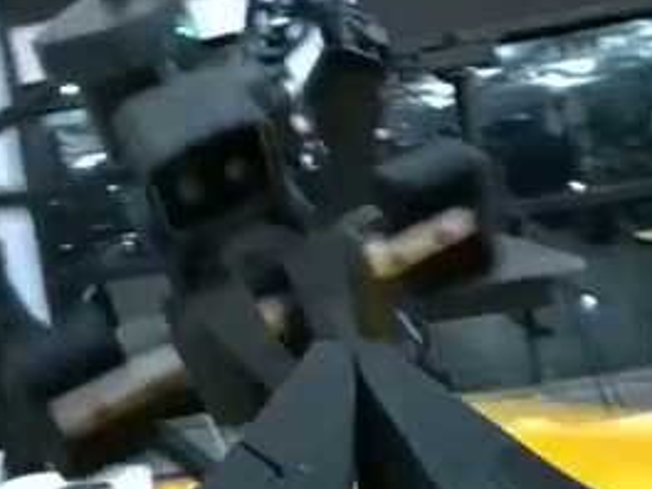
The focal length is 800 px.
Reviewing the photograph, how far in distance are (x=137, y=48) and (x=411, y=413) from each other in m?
0.227

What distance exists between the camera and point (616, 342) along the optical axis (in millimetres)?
3491

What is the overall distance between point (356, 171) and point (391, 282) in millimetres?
42

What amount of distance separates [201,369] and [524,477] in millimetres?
200

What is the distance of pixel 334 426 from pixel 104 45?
22.7 cm

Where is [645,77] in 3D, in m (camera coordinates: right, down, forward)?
(1.374, -0.722, 3.523)

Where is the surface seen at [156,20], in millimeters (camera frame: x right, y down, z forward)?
(-61, -80, 282)

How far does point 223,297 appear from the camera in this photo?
265mm

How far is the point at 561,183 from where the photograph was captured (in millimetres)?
3556

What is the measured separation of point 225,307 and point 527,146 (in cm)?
345.4

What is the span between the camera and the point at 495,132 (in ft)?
11.762

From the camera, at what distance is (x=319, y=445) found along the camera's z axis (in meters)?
0.073

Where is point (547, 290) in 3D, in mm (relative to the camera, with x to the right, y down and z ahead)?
(310, 64, 1153)

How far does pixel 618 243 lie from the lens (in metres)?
3.519

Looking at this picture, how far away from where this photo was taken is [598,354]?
3.498m

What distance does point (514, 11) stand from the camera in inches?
135.64

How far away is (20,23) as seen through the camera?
3.585 m
